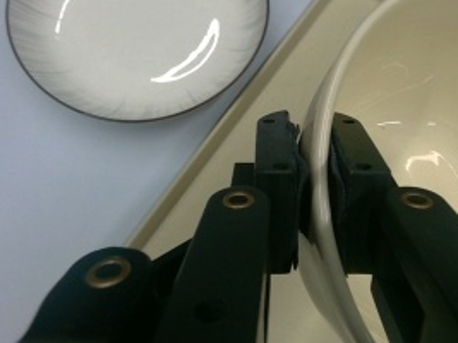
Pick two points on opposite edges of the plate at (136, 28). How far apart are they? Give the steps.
Real size ≈ 16.9 cm
Opposite edges: (11, 37), (261, 37)
Size in the image = 261 - 11 = 250 px
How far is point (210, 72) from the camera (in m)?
0.28
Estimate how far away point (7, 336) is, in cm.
22.8
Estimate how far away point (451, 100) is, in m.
0.13
